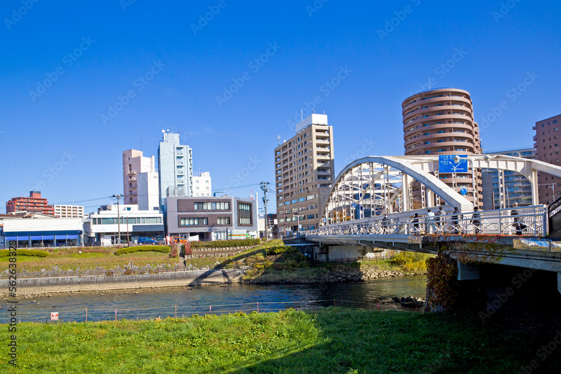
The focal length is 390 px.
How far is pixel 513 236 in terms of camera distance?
13164 millimetres

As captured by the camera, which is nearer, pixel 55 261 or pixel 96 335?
pixel 96 335

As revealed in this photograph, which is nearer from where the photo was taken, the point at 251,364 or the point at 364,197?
the point at 251,364

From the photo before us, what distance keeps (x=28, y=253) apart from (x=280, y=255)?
3352 cm

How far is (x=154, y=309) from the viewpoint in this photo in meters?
29.9

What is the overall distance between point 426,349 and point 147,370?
985 centimetres

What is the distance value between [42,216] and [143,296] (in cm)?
4817

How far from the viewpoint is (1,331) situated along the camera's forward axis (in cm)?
1777

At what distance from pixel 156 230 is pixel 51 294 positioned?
33.6 metres

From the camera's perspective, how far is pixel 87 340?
52.8ft

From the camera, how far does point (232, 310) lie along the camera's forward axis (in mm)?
27734

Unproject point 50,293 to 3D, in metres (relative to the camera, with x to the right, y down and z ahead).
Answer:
(-24.38, 11.31, 41.06)

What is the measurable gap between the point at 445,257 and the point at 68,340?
17.0 metres

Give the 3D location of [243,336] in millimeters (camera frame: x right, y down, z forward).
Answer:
(-1579, 6316, 16375)

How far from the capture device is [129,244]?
62.4m

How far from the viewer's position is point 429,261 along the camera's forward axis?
19.5 m

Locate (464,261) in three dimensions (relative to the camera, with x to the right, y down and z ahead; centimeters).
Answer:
(783, 316, 1648)

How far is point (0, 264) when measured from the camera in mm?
46750

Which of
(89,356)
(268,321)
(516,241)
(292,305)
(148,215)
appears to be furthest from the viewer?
(148,215)

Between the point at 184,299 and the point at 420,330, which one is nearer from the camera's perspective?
the point at 420,330

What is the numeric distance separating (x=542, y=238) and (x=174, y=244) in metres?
50.3

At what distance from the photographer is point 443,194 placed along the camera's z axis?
22.2 meters

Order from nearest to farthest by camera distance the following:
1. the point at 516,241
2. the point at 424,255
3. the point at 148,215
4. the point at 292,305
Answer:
the point at 516,241 < the point at 292,305 < the point at 424,255 < the point at 148,215
